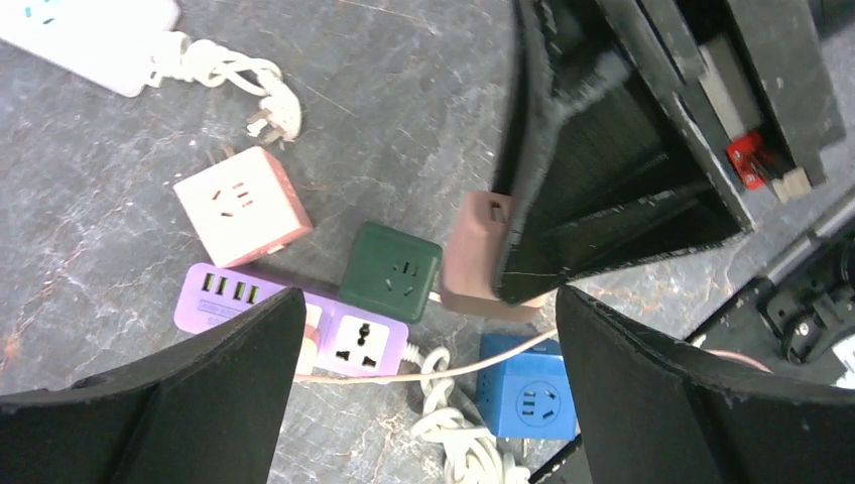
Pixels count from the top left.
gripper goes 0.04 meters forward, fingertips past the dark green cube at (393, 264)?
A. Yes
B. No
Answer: B.
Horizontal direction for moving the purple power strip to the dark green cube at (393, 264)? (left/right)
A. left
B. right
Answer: B.
